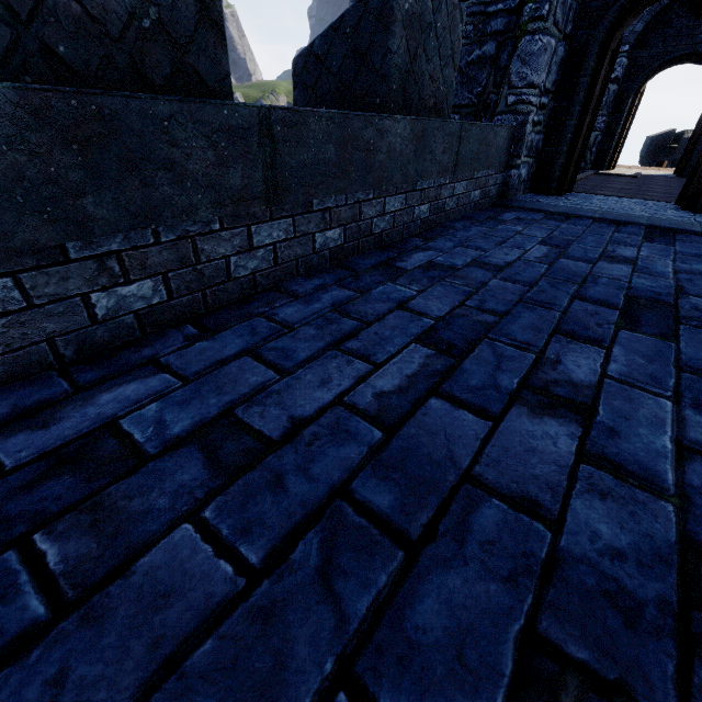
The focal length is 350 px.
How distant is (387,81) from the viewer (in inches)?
121

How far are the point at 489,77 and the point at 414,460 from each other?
6257 mm

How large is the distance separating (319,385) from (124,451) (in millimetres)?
756

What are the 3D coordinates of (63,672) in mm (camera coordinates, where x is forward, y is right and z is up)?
(717, -588, -658)

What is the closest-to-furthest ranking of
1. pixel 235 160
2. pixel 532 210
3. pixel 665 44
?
pixel 235 160, pixel 532 210, pixel 665 44

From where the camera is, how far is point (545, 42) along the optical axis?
4.61 meters

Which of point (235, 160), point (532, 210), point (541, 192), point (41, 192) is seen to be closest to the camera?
point (41, 192)

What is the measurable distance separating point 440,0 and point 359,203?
215 cm

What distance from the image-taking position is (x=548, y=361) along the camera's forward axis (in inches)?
70.0

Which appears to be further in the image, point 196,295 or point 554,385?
point 196,295

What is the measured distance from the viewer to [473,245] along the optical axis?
352cm

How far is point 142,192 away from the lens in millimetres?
1608

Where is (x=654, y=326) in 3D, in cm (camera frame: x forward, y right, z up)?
(216, 186, 15)

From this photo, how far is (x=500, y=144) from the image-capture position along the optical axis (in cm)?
484

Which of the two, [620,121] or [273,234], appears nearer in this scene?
[273,234]

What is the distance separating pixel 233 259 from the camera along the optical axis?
2.12 metres

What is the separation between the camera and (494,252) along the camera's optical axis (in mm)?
3320

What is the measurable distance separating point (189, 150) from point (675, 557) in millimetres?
2386

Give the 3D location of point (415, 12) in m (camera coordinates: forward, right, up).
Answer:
(3.00, 0.55, 2.89)

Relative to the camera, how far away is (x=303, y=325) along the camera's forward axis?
1.98 meters

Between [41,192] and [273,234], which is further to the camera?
[273,234]

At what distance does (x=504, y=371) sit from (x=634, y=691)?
1122 millimetres

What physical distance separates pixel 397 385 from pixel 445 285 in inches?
50.2
